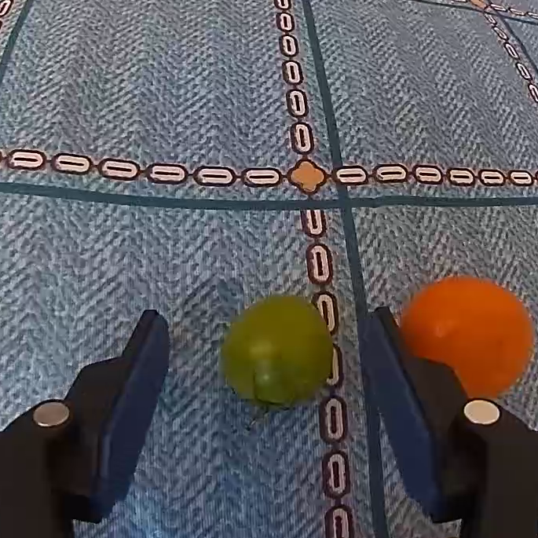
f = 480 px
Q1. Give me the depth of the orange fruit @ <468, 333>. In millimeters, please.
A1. Seen from the camera, the orange fruit @ <468, 333> lies at a depth of 116 millimeters.

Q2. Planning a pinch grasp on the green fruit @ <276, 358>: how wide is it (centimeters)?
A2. The true width of the green fruit @ <276, 358> is 2.8 centimeters.

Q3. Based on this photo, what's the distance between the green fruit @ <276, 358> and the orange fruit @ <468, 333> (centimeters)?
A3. The vector from the green fruit @ <276, 358> to the orange fruit @ <468, 333> has a length of 5.1 centimeters.

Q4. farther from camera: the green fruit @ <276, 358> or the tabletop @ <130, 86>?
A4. When the green fruit @ <276, 358> and the tabletop @ <130, 86> are compared by camera distance, the farther is the tabletop.

